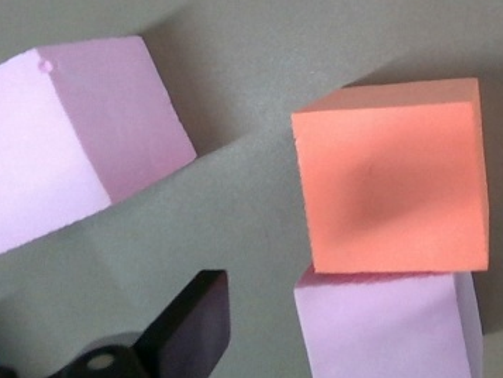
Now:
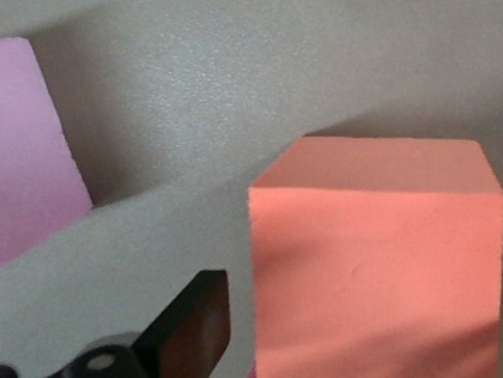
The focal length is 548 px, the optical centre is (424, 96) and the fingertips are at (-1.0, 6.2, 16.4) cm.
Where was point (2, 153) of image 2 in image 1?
[132, 116]
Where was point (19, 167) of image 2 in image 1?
[143, 126]
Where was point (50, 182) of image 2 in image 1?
[165, 137]
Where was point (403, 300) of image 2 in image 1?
[408, 186]
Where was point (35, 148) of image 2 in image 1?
[153, 115]
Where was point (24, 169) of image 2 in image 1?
[147, 128]
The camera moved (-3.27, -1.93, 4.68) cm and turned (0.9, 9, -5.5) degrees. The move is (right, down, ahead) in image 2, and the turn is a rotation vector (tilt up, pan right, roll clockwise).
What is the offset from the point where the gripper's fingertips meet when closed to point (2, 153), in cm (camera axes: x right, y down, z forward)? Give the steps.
In image 1: (132, 116)
Lens distortion: small
Corrected for the turn = (132, 116) rotated by (-0.9, -9, 5.5) degrees = (9, 92)
Shift in y = 92 - 153 = -61 px
Pixels from centre = 92 - 96 = -4 px
Depth = (focal length * move down - pixels from centre * move ahead) / shift = (548 * (-1.93) - (-4) * 4.68) / (-61) = (-1057.64 - (-18.72)) / (-61) = -1038.92 / (-61) = 17.0 cm
Right of the camera: about -13.3 cm
Down from the camera: about 1.8 cm
Offset = (right, down, depth) - fingertips = (-13.3, 1.8, 17.0) - (-1.0, 6.2, 16.4) = (-12.3, -4.4, 0.6) cm
If I closed now, would that point be between the fingertips? no
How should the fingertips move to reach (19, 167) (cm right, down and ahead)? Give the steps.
In image 1: (143, 126)
Lens distortion: small
Corrected for the turn = (143, 126) rotated by (-0.9, -9, 5.5) degrees = (21, 104)
Shift in y = 104 - 167 = -63 px
Pixels from centre = 104 - 96 = 8 px
Depth = (focal length * move down - pixels from centre * move ahead) / shift = (548 * (-1.93) - 8 * 4.68) / (-63) = (-1057.64 - 37.44) / (-63) = -1095.08 / (-63) = 17.4 cm
Right of the camera: about -13.0 cm
Down from the camera: about 2.3 cm
Offset = (right, down, depth) - fingertips = (-13.0, 2.3, 17.4) - (-1.0, 6.2, 16.4) = (-12.0, -3.9, 1.0) cm
If I closed now, would that point be between the fingertips? no
